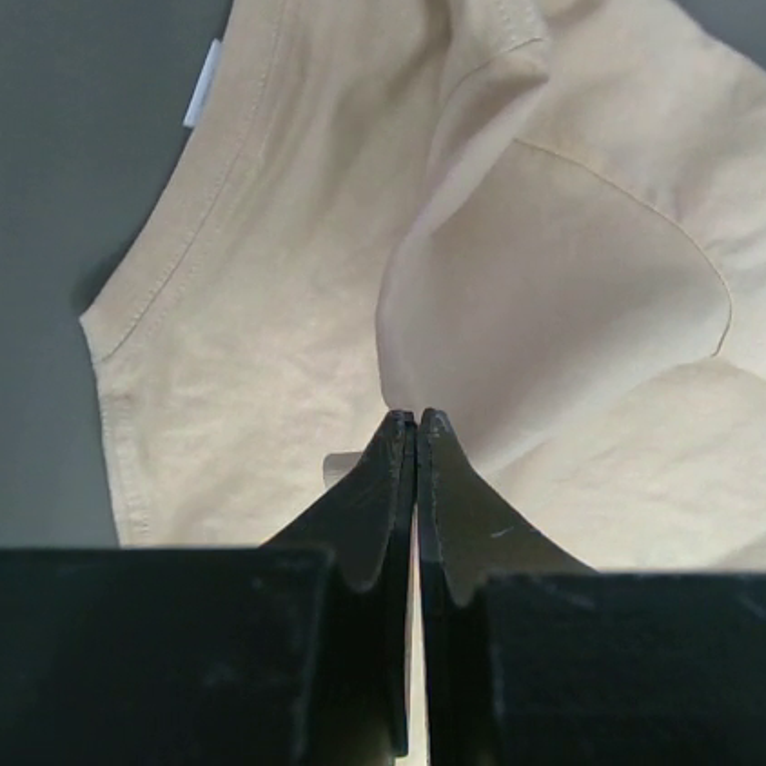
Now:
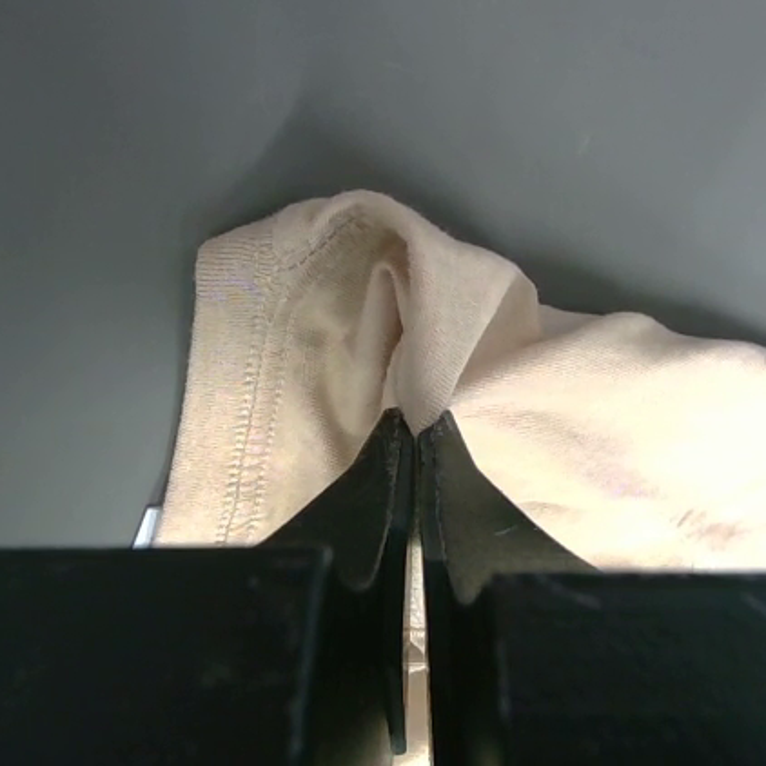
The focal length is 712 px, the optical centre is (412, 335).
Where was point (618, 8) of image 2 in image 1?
out of view
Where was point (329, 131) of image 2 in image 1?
out of view
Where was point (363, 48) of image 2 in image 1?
out of view
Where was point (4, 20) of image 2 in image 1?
out of view
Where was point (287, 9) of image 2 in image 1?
out of view
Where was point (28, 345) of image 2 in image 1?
out of view
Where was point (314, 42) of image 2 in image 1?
out of view
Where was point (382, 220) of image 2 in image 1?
out of view
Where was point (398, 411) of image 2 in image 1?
on the gripper
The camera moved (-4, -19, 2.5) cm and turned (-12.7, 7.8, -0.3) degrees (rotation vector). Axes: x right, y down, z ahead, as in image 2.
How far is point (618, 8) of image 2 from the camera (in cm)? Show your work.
In image 1: out of view, so can't triangulate
Depth ~ 14.8 cm
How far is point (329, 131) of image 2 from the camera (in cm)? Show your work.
In image 1: out of view, so can't triangulate
Depth ~ 13.9 cm
